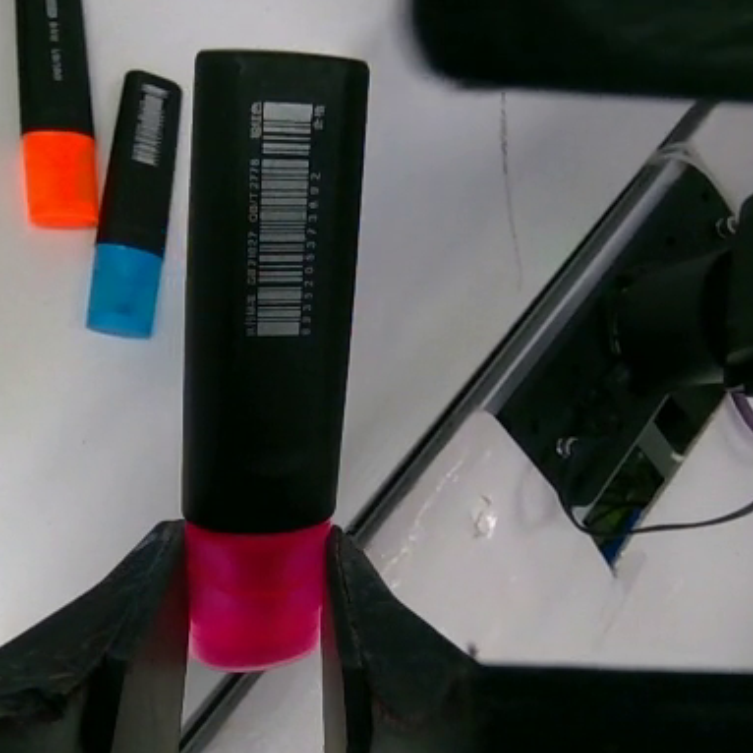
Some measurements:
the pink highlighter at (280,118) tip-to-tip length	103mm
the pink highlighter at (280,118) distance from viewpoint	103mm
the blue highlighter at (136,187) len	105mm
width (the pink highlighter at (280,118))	26mm
